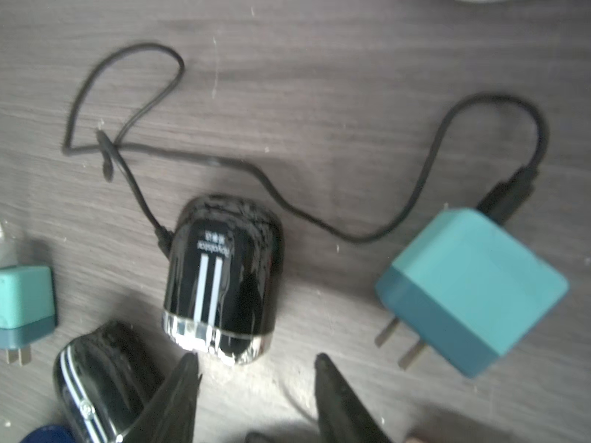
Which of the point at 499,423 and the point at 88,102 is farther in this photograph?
the point at 88,102

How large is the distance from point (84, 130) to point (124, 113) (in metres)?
0.034

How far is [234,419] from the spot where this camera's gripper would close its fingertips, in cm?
7.6

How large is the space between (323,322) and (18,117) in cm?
24.7

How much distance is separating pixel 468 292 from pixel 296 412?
0.102 meters

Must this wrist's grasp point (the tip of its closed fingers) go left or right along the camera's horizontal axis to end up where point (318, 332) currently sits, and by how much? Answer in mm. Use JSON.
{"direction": "right", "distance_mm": 23}

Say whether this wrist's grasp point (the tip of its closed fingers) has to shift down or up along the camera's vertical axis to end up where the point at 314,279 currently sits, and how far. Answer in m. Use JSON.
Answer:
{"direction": "up", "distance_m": 0.023}

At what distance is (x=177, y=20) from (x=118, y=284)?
6.07 inches

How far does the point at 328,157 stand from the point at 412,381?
0.354 ft

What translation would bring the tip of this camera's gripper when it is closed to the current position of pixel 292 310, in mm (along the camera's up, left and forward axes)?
(7, -10, 38)

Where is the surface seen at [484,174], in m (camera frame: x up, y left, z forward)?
(0.019, -0.080, 0.118)

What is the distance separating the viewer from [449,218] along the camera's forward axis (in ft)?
0.340

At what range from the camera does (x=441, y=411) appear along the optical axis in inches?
4.90

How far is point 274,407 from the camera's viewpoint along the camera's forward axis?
5.36 inches

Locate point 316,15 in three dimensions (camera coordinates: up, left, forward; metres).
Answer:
(0.094, -0.010, 0.124)

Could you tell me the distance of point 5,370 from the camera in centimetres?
16.9

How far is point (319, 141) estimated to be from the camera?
127mm

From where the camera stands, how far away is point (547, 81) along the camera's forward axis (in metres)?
0.113

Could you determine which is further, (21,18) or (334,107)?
(21,18)

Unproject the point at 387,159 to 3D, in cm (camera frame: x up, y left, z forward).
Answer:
(2.7, -4.2, 12.3)

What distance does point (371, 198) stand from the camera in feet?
0.408

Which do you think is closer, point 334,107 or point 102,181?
point 334,107

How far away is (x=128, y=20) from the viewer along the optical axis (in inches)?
5.48

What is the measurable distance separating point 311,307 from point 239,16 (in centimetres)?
14.9

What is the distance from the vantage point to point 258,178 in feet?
0.432
